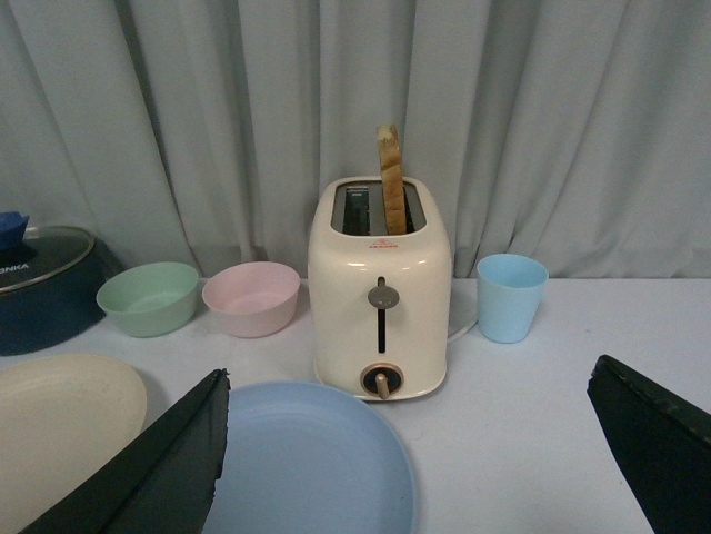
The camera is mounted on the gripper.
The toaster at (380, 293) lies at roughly 34.8cm from the camera.
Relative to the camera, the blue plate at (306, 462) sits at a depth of 37.5cm.
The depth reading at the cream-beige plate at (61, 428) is 40.9cm.
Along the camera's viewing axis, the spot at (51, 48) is 45.6cm out.
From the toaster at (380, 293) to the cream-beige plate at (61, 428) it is 32.7cm.
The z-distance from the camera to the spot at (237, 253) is 61.4cm.
